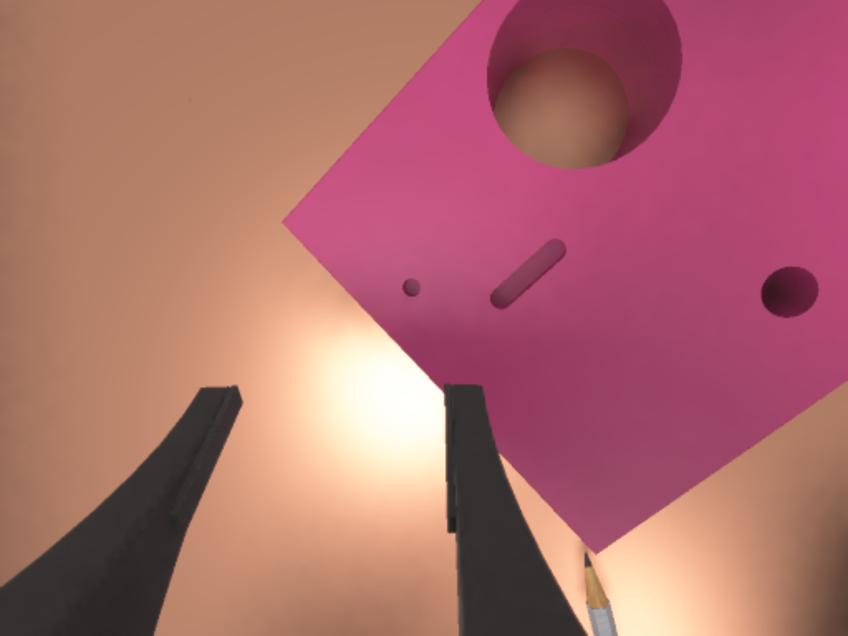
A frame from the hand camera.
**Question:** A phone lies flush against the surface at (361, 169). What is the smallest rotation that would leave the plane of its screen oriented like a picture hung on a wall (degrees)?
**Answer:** 90

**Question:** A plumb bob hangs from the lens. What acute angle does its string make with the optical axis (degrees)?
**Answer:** 14

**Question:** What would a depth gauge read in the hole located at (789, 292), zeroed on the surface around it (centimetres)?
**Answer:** 2

